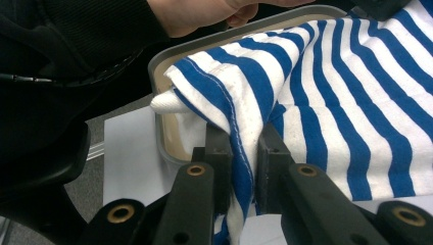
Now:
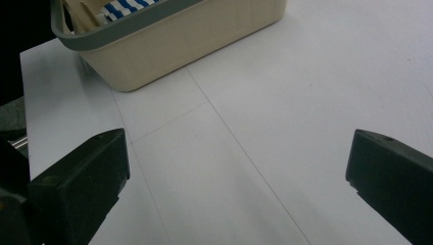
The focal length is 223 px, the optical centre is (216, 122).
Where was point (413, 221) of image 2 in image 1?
on the gripper
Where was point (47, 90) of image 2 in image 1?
[125, 171]
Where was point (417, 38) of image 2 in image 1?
out of view
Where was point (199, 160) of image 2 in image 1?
out of view
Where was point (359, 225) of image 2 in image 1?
out of view
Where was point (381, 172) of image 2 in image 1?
on the gripper
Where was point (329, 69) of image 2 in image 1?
out of view
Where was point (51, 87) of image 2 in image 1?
[129, 168]
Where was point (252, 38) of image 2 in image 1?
hidden
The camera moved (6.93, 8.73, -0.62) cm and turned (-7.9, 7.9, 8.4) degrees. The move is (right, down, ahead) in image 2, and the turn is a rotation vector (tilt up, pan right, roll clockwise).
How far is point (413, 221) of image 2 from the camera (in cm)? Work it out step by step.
Same point in image 1: it moves with the camera, so can't triangulate
Depth ≈ 6.6 cm
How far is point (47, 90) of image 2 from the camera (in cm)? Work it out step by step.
Same point in image 1: (125, 171)
Lens distortion: small
With the camera's turn undone = (125, 171) rotated by (7.9, -7.9, -8.4) degrees = (96, 157)
Shift in y = 157 - 90 = 67 px
Pixels from centre = 157 - 122 = 35 px
Depth = (focal length * move down - pixels from centre * move ahead) / shift = (223 * 8.73 - 35 * (-0.62)) / 67 = (1946.79 - (-21.7)) / 67 = 1968.49 / 67 = 29.4 cm
